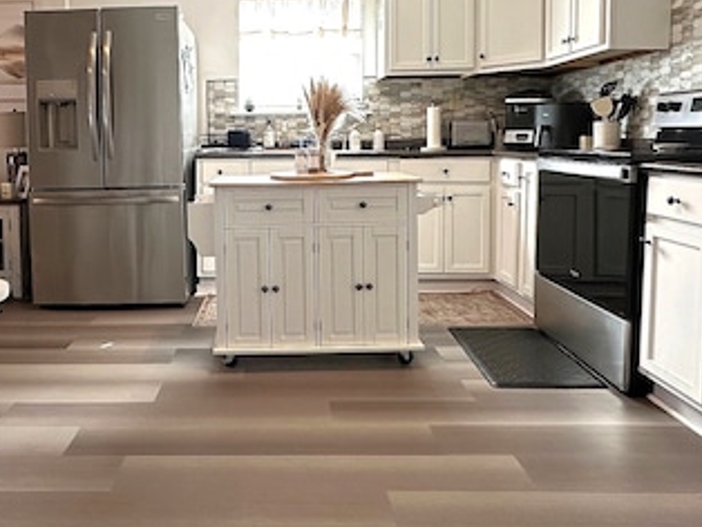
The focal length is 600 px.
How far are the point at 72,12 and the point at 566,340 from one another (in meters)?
3.34

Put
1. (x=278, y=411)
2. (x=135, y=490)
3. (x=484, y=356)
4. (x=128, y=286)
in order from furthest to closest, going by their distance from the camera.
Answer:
(x=128, y=286) > (x=484, y=356) > (x=278, y=411) > (x=135, y=490)

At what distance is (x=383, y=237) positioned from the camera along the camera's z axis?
278 centimetres

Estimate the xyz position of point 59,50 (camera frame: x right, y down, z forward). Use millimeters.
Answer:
(-1824, -1329, 3379)

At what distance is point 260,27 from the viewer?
439 cm

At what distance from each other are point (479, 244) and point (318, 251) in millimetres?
1776

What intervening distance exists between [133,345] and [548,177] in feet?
7.61

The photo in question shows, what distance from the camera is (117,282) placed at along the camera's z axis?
3.70 metres

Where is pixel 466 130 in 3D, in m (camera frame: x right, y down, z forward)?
(0.80, -0.98, 4.42)

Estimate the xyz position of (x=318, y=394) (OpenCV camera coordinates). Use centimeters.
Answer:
(-16, 52, 265)

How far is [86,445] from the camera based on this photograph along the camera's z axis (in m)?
2.14

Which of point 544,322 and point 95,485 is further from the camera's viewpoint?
point 544,322

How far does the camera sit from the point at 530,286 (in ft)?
12.3

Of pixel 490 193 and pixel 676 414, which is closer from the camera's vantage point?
pixel 676 414

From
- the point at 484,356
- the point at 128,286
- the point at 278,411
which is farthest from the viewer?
the point at 128,286

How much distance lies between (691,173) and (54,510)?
2345 mm

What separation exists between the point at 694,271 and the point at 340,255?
51.1 inches

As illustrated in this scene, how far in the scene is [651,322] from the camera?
103 inches

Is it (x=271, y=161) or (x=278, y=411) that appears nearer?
(x=278, y=411)

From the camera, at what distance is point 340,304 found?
9.33 feet

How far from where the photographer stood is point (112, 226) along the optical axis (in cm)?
365

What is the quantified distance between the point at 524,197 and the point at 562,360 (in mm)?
1048

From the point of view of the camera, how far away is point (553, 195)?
3231 millimetres
